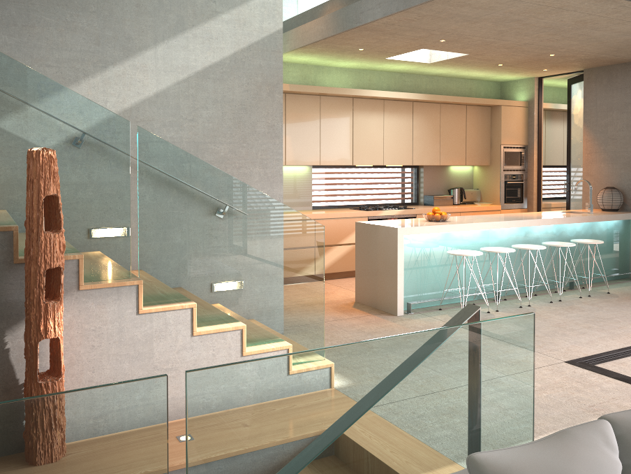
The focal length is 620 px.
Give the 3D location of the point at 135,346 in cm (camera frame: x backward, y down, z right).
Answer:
(-367, 63, -104)

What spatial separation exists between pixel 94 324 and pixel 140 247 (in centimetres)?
50

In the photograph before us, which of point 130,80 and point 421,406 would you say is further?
point 130,80

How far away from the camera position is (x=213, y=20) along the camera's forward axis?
16.8 feet

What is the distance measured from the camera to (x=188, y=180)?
12.5 feet

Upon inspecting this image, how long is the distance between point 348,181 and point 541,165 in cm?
325

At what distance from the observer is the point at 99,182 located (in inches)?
140

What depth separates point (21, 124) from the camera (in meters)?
3.33

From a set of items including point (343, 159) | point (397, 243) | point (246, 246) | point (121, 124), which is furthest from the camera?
point (343, 159)

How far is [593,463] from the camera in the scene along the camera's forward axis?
151cm

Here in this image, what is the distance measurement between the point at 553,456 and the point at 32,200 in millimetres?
2709

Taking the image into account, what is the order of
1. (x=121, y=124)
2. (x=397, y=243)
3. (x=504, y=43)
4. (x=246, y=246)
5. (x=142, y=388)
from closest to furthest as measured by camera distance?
(x=142, y=388) < (x=121, y=124) < (x=246, y=246) < (x=397, y=243) < (x=504, y=43)

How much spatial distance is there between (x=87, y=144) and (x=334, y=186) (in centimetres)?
582

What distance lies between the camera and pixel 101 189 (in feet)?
11.7

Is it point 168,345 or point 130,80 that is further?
point 130,80

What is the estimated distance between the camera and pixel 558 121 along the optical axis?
413 inches

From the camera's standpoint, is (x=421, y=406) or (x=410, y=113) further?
(x=410, y=113)

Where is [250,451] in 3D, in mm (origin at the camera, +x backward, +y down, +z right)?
(-1807, 603, -182)

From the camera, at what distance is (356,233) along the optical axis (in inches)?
273

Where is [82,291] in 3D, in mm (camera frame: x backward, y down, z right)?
(-3495, 301, -1297)

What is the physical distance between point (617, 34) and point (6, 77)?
6029mm

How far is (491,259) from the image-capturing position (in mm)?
7142

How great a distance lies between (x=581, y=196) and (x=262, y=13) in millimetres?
6333
